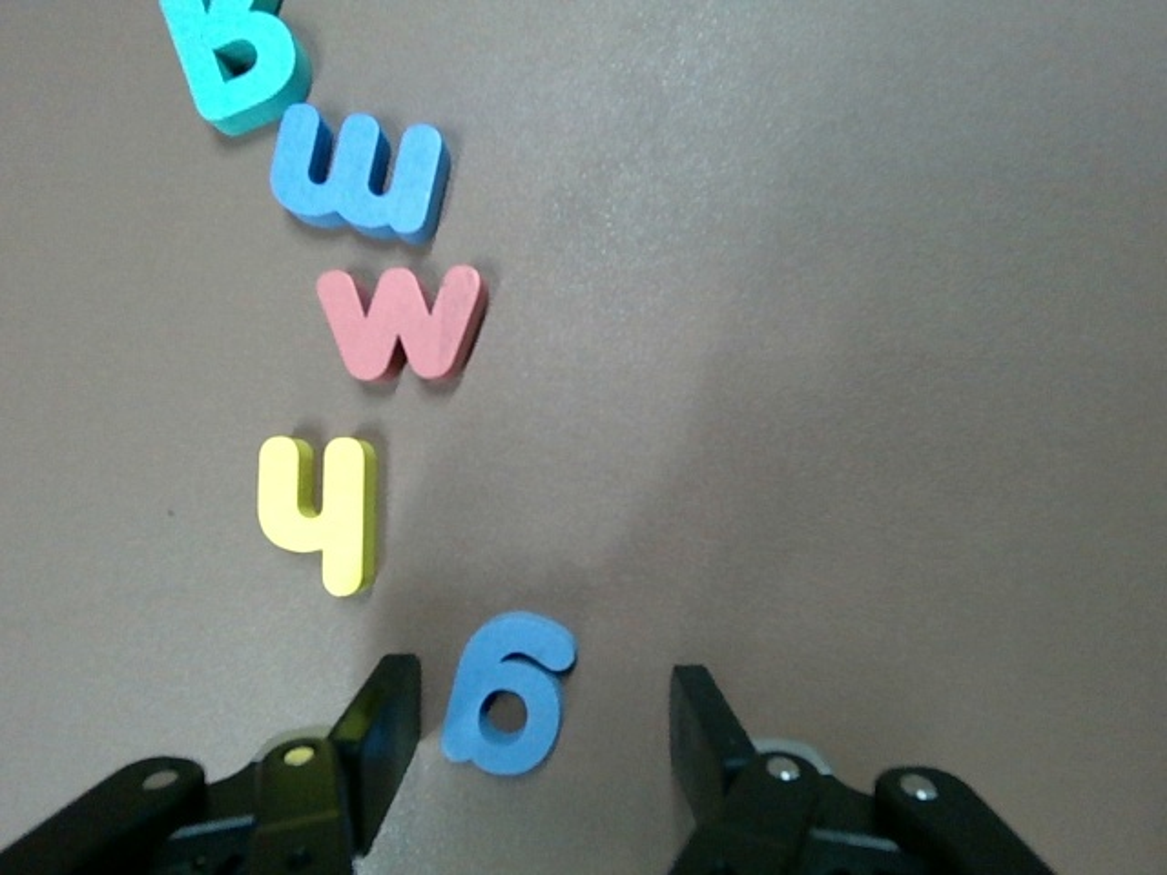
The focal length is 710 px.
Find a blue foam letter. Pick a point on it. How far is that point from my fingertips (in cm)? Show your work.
Where the fingertips would meet: pixel (544, 712), depth ≈ 16.4 cm
Blue foam letter: pixel (516, 655), depth ≈ 15.2 cm
Forward = object depth - fingertip depth = 15.2 - 16.4 = -1.2 cm
Right of the fingertips ≈ -0.5 cm
Down from the fingertips ≈ -1.7 cm
Distance = sqrt(forward^2 + right^2 + down^2) = sqrt((-1.2)^2 + (-0.5)^2 + (-1.7)^2) = 2.1 cm
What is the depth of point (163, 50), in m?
0.16
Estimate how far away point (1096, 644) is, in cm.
14.6
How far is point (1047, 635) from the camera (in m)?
0.15
